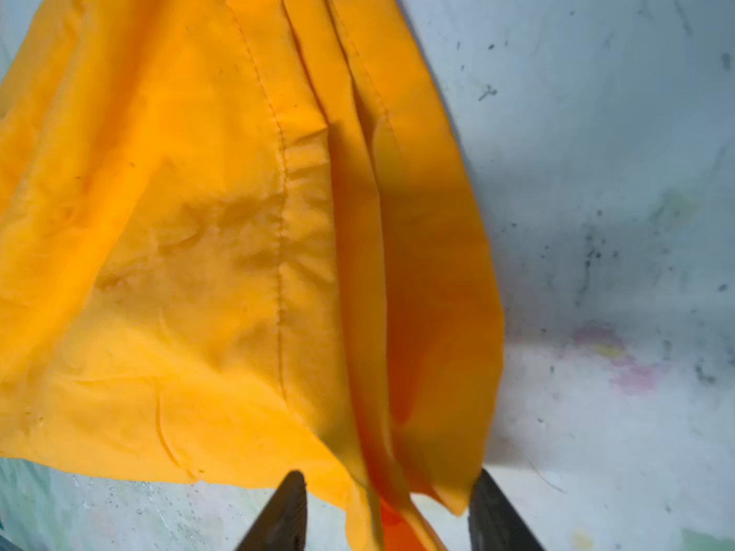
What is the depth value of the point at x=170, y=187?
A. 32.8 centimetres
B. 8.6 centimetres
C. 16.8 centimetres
C
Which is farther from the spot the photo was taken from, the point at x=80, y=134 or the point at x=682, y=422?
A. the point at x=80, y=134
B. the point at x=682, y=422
A
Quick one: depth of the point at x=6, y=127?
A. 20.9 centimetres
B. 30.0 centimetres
A
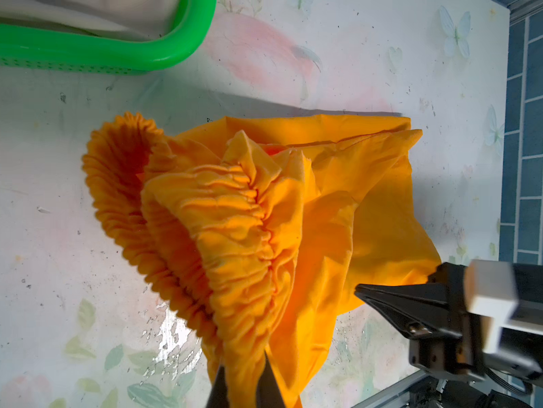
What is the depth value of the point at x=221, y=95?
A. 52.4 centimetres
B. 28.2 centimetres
B
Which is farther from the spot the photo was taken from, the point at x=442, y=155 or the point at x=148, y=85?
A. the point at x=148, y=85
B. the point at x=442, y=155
B
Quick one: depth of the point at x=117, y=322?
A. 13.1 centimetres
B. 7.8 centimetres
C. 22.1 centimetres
C
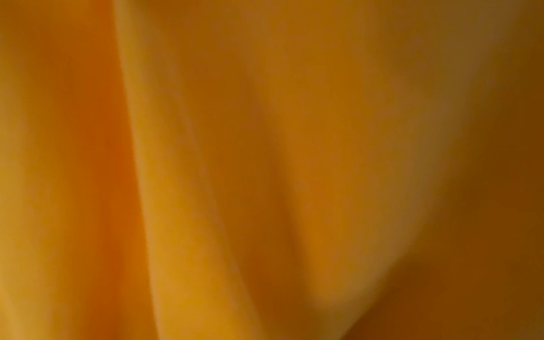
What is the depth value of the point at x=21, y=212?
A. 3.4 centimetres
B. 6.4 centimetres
B
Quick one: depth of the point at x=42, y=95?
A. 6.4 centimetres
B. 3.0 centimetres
A
